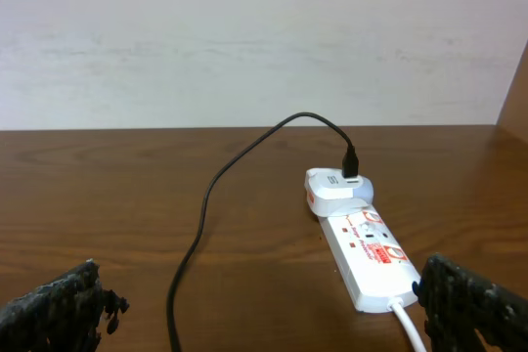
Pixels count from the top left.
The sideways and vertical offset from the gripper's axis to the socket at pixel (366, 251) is 0.11 m right and 0.12 m down.
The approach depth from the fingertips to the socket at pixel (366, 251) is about 0.18 m.
